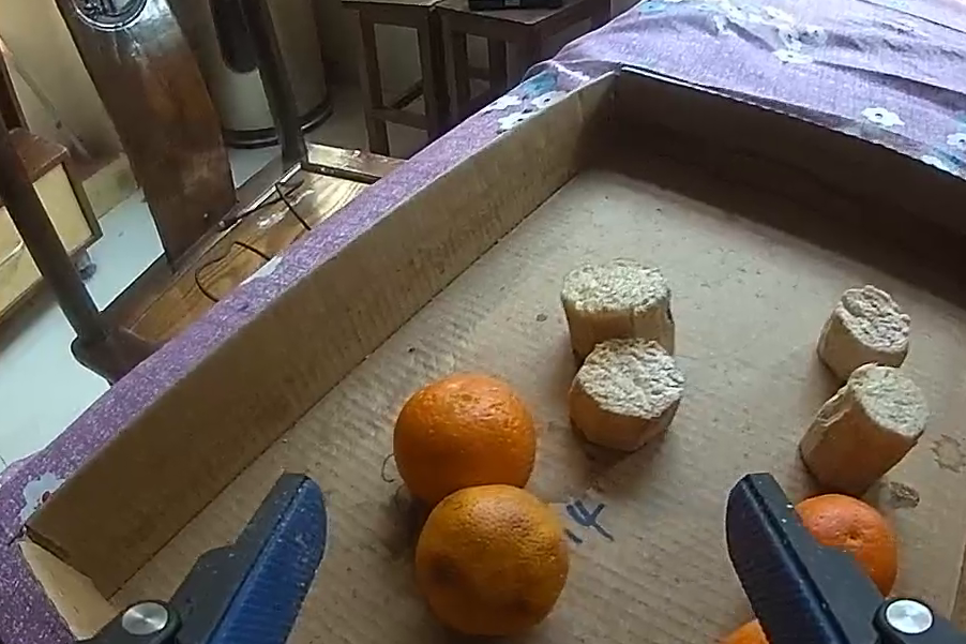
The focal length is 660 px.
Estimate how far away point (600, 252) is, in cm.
24.8
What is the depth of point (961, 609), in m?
0.14
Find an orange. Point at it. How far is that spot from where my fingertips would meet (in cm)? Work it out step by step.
Where the fingertips would meet: pixel (527, 477), depth ≈ 13.1 cm
Orange: pixel (489, 553), depth ≈ 12.5 cm
Forward = object depth - fingertip depth = 12.5 - 13.1 = -0.6 cm
Right of the fingertips ≈ -0.7 cm
Down from the fingertips ≈ 1.4 cm
Total distance = √(forward² + right² + down²) = √((-0.6)² + (-0.7)² + 1.4²) = 1.7 cm
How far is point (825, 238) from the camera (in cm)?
25.9
